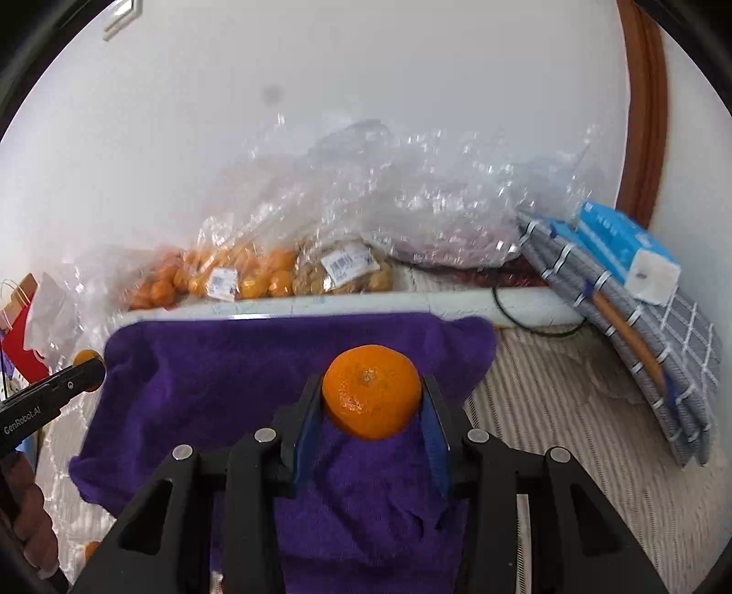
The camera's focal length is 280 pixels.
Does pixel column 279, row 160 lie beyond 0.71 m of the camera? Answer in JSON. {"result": false}
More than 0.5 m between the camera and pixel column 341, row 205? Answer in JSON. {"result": false}
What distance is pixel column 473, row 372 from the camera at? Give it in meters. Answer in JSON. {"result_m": 0.208}
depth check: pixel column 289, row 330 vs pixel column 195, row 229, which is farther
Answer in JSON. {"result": "pixel column 195, row 229"}
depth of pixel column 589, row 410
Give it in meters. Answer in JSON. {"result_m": 0.173}
